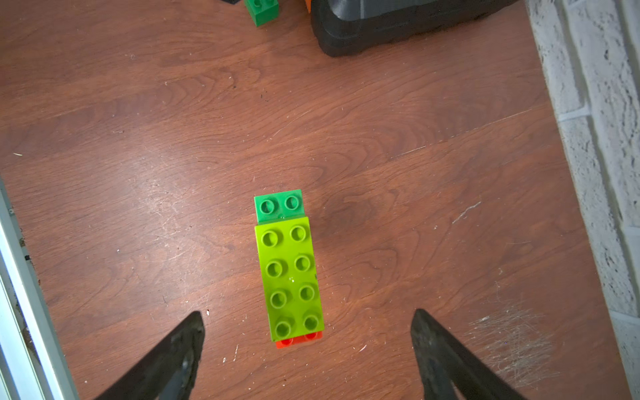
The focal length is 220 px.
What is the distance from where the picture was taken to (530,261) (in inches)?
12.98

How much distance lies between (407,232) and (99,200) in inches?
14.77

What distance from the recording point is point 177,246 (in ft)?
0.868

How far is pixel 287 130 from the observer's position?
279mm

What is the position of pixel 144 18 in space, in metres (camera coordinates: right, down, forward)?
(-0.189, -0.192, 0.258)

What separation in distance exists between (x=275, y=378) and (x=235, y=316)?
9.1 cm

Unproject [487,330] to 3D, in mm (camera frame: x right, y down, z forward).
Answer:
(255, 180, 320)

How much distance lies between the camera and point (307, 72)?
28.2cm

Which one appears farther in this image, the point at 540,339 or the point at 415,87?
the point at 540,339

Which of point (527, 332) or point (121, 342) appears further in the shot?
point (527, 332)

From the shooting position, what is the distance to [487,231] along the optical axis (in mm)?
319

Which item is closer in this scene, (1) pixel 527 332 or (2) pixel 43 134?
(2) pixel 43 134

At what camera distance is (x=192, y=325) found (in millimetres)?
87

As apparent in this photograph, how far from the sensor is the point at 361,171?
29.3 centimetres

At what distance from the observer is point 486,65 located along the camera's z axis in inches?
12.51

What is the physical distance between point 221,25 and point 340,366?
0.424 m

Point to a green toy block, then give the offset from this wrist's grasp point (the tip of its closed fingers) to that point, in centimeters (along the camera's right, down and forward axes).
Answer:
[289, 277], offset (-1.2, -0.7, 3.4)

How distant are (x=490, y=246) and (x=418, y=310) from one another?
31.4 centimetres
